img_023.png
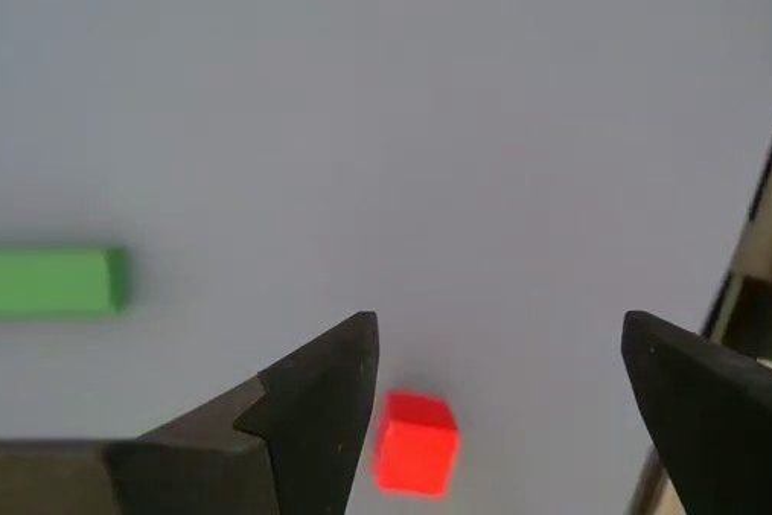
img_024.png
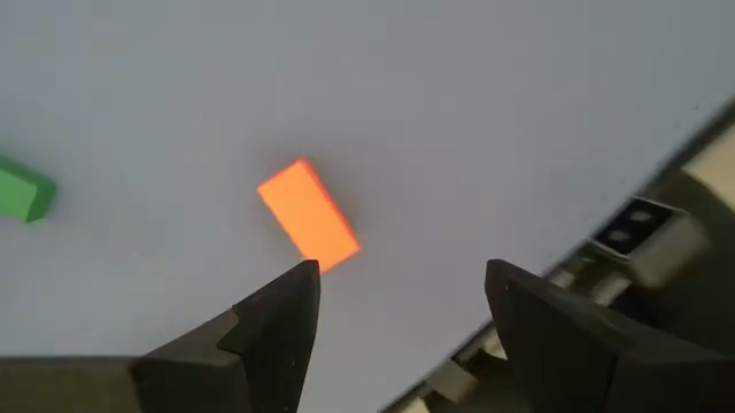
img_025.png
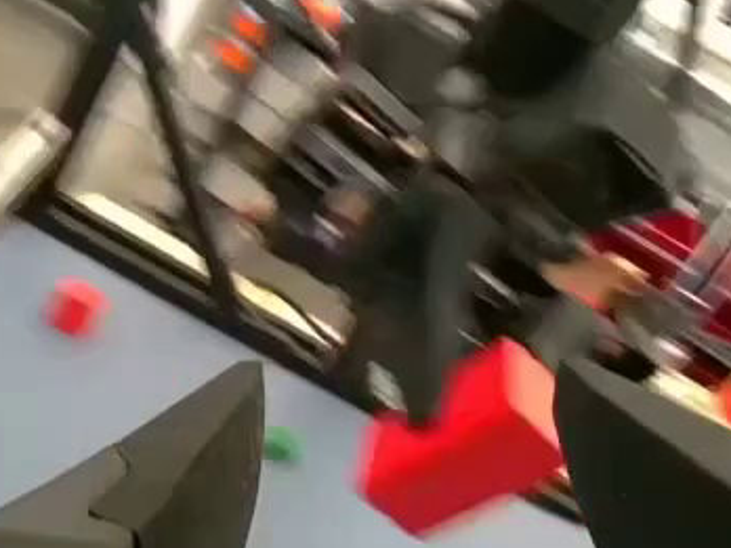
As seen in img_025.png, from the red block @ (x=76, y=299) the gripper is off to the right.
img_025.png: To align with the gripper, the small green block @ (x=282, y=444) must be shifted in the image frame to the right.
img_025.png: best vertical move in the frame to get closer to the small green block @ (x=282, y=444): down
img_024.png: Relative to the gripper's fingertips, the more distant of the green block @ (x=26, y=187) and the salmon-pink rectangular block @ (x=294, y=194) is the green block.
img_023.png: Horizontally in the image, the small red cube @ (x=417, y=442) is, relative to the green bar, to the right.
